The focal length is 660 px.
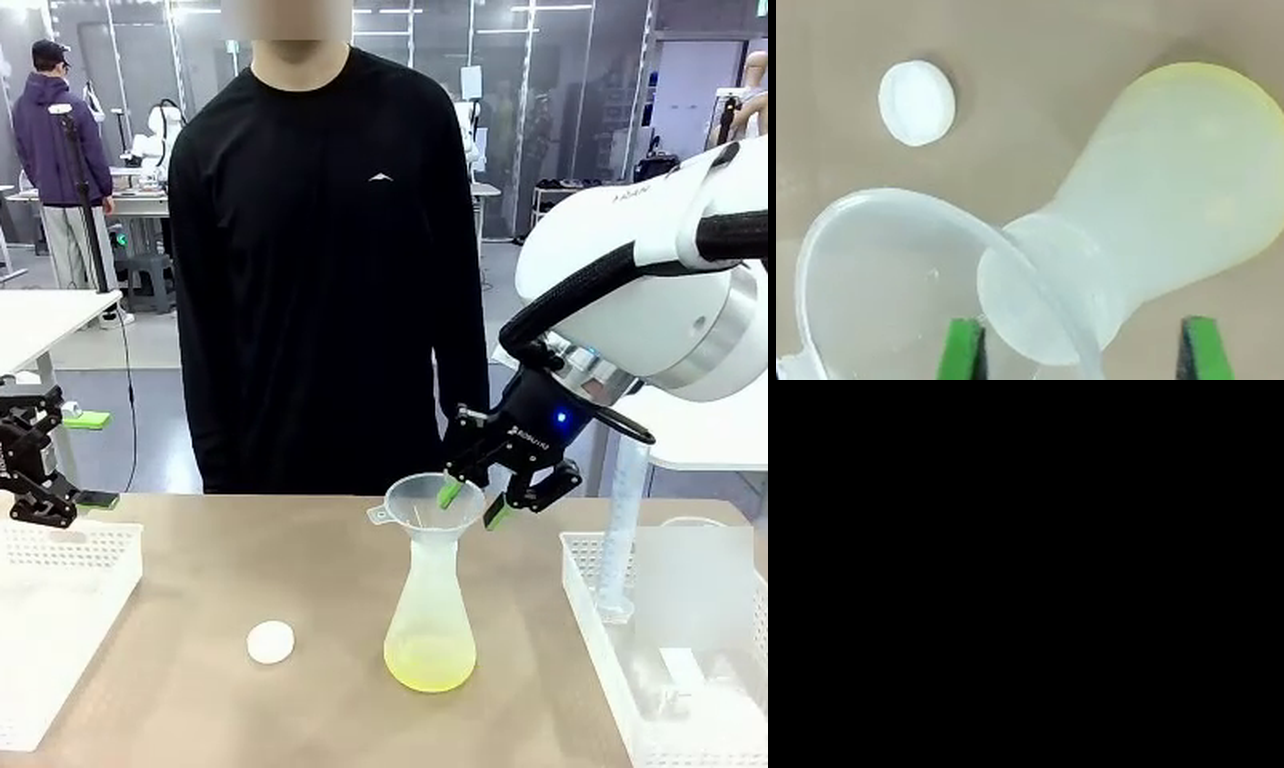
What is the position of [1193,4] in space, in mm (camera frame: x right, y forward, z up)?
(80, 309, 91)

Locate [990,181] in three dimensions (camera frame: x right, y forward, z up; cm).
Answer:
(-2.4, 40.5, 0.5)

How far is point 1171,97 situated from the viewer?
280 mm

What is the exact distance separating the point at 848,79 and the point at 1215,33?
0.26 meters

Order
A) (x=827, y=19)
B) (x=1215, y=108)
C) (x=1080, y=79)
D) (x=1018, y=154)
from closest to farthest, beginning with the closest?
(x=1215, y=108), (x=1080, y=79), (x=1018, y=154), (x=827, y=19)

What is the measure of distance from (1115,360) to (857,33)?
0.893ft

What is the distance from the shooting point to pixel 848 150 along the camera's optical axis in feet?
1.53

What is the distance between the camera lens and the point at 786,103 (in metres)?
0.49

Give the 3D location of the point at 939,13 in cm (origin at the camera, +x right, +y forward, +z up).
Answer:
(-5.6, 38.9, 10.7)

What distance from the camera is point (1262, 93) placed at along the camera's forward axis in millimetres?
291

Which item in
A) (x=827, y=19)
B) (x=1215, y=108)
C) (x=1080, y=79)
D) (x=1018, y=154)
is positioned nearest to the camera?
(x=1215, y=108)

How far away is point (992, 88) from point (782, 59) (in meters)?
0.20

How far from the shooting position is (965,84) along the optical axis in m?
0.39

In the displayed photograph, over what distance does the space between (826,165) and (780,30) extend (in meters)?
0.11

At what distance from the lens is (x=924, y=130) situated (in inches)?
16.25

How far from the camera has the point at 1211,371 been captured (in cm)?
12.0

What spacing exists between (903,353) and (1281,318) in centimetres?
22.9

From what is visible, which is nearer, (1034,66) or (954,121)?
(1034,66)

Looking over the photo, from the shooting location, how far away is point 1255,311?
0.34 metres

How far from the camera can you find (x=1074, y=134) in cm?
36.5

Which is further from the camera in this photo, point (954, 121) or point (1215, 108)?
point (954, 121)

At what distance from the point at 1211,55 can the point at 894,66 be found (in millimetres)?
210

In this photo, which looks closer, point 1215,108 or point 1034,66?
point 1215,108
